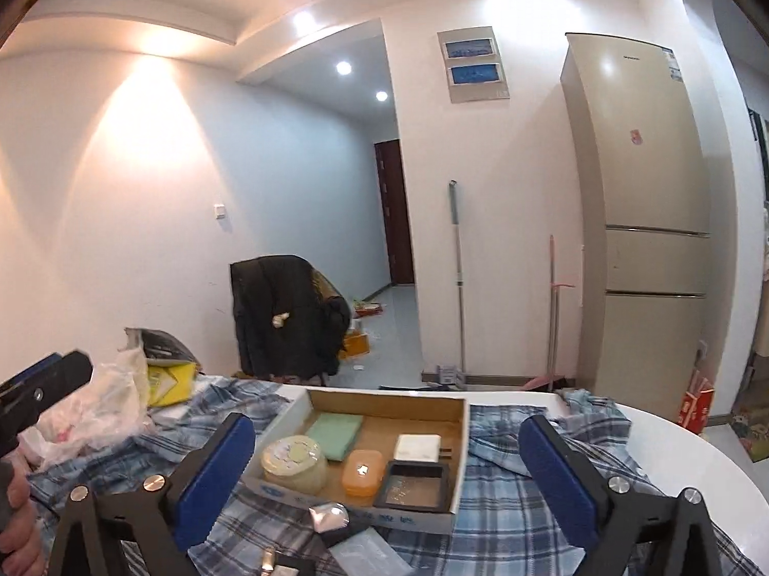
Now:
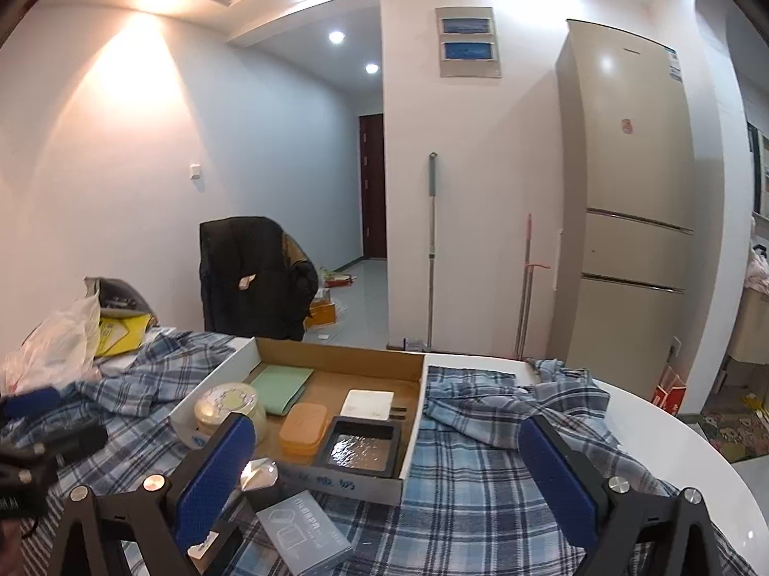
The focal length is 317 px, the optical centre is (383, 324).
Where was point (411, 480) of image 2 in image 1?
[460, 512]
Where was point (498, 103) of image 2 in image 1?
[509, 124]
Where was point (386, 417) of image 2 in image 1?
[435, 459]
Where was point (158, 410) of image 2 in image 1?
hidden
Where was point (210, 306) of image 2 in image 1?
[246, 344]
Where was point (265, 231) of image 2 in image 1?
[296, 269]
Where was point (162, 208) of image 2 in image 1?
[190, 249]
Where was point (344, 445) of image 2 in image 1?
[400, 486]
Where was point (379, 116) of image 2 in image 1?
[394, 142]
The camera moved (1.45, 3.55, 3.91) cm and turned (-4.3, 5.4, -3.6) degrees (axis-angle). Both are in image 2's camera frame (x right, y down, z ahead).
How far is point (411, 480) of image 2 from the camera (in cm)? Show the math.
Same point in image 1: (460, 512)
Lens distortion: too large to triangulate
Depth: about 25.1 cm
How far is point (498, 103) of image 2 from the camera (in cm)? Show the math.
Same point in image 1: (509, 124)
Lens distortion: too large to triangulate
Depth: about 123.0 cm
